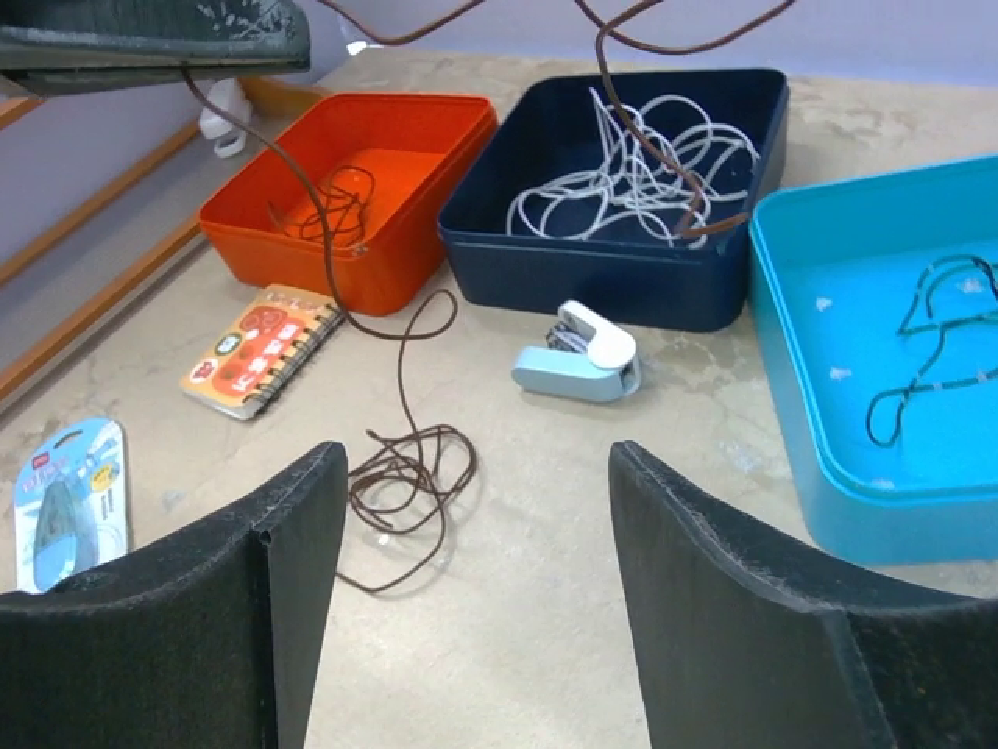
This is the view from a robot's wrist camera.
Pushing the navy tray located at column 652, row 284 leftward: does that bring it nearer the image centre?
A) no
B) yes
B) yes
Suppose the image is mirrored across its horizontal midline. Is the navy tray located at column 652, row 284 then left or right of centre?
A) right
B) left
A) right
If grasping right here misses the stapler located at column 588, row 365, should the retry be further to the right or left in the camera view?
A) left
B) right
B) right
